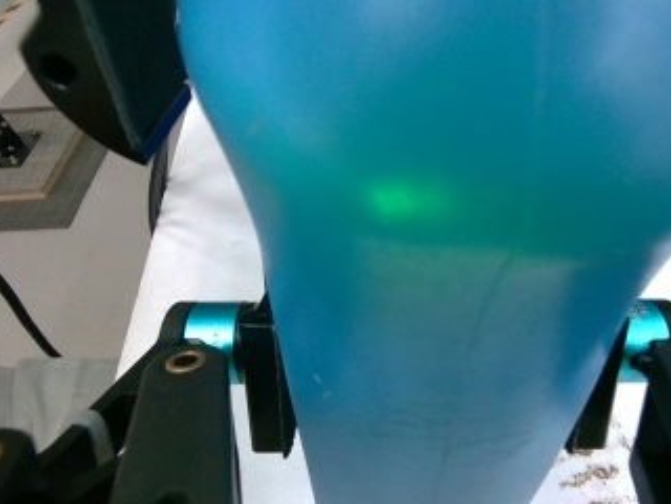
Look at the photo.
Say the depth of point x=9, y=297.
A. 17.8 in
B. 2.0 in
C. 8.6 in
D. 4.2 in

A

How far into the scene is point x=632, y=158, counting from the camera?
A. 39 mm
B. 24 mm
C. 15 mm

A

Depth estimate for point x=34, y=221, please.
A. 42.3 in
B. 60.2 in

B

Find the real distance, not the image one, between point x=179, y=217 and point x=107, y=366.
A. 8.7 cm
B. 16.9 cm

B

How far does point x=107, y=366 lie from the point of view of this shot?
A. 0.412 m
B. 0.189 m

A

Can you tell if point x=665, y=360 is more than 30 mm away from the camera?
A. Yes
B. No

A

